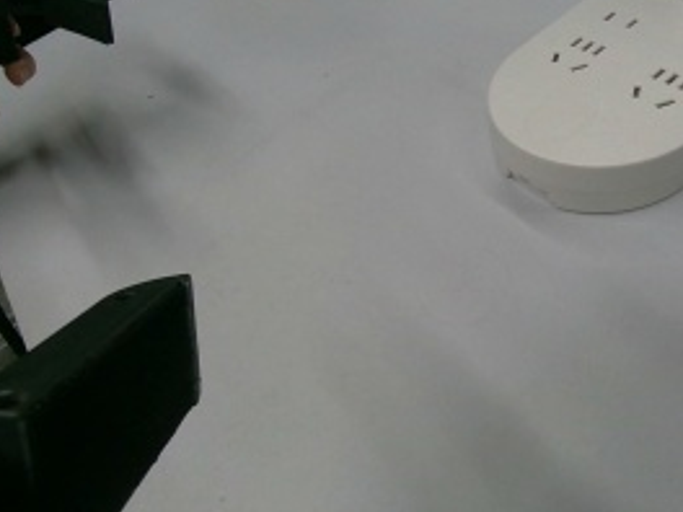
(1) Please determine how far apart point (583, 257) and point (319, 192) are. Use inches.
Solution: It comes to 5.4 in.
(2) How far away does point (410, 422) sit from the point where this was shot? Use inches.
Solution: Depth: 8.2 in.
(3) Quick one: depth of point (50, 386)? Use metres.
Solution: 0.066 m.
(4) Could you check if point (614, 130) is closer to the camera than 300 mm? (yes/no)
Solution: yes
